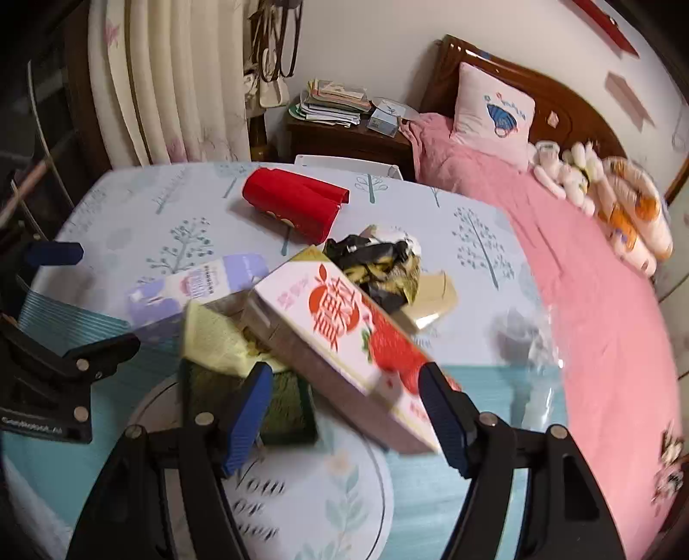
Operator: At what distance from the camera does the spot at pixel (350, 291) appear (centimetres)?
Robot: The camera is 14.8 cm from the spot at pixel (350, 291).
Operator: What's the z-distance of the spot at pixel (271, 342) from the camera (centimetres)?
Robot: That's 14.3 cm.
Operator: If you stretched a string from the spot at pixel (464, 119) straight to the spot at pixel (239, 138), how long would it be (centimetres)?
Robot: It comes to 77.8 cm.
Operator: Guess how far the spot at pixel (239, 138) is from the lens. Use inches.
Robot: The camera is 25.2 in from the spot at pixel (239, 138).
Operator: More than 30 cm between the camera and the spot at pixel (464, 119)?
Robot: Yep
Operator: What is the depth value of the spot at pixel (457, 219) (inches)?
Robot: 12.0 in from the camera.
